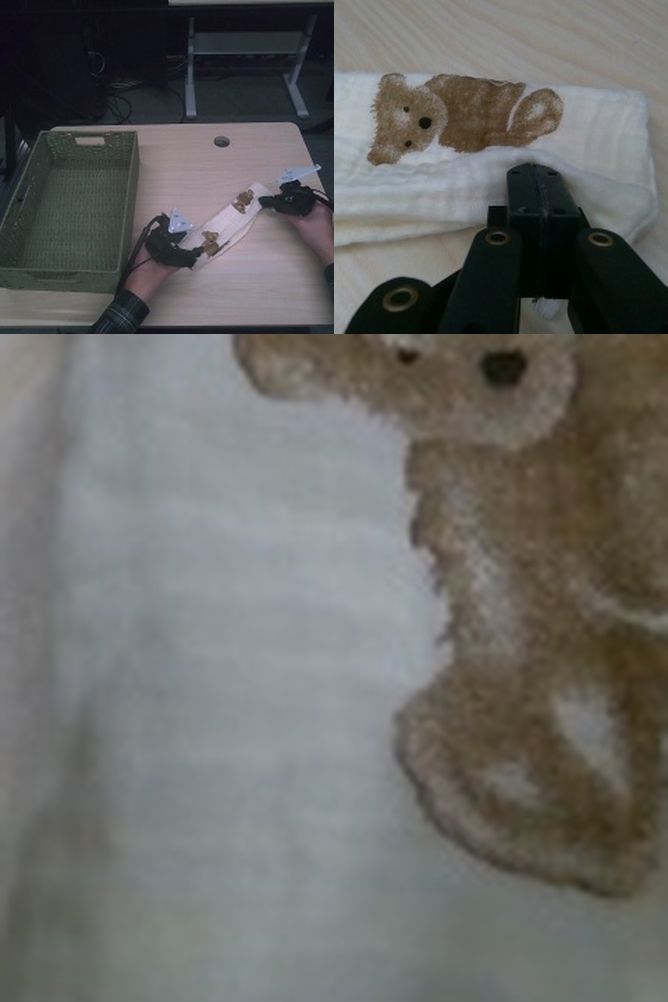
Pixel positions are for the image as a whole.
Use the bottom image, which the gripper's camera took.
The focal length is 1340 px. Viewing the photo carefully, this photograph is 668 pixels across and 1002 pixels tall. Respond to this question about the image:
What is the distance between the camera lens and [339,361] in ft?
0.468

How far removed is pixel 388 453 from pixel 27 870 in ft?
0.184

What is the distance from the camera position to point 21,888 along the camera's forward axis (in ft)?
0.420

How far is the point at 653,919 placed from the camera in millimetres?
110

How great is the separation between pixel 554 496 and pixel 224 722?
0.042m

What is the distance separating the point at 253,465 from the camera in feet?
0.451

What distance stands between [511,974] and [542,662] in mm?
28

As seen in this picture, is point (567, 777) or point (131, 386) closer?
point (567, 777)

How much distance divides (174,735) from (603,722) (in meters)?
0.040

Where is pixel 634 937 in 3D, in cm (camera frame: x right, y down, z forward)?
(2.4, 2.2, 11.3)

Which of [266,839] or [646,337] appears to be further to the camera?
[646,337]

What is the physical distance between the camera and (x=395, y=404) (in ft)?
0.465

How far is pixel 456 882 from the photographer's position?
125 millimetres

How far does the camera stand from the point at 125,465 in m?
0.138

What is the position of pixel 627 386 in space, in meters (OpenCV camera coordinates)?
(0.031, -0.030, 0.143)

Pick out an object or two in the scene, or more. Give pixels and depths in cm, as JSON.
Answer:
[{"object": "folded white bear-print cloth", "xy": [358, 569], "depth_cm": 13.4}]

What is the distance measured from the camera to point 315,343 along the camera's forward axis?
14.3 cm
